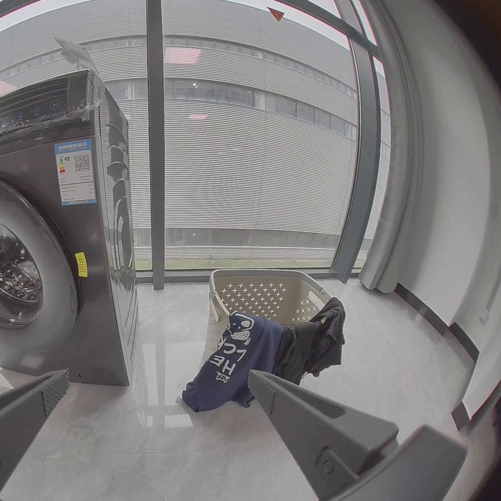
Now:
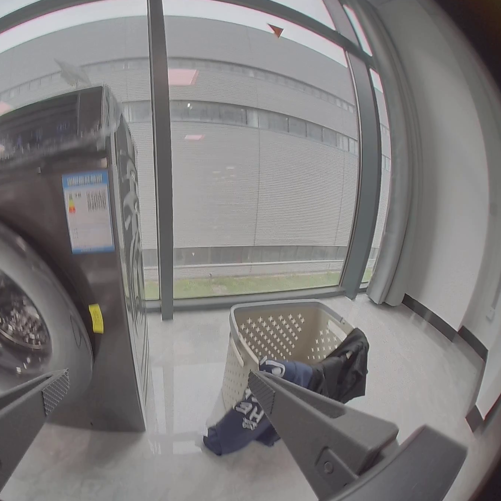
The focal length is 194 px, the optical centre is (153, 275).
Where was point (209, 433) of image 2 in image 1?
[188, 387]
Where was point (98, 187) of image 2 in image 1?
[83, 152]
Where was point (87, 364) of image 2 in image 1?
[72, 306]
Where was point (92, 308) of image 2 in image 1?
[78, 255]
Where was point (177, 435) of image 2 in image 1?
[159, 392]
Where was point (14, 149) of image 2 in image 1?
[16, 123]
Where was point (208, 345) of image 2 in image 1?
[195, 313]
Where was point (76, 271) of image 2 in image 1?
[65, 223]
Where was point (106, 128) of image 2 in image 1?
[90, 104]
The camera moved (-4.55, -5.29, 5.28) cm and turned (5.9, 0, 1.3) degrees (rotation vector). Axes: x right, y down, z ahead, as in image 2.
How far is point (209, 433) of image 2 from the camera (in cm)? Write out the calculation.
Same point in image 1: (188, 387)
Lens distortion: too large to triangulate
Depth ≈ 46.0 cm
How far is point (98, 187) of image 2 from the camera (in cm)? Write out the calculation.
Same point in image 1: (83, 152)
Lens distortion: too large to triangulate
Depth ≈ 24.3 cm
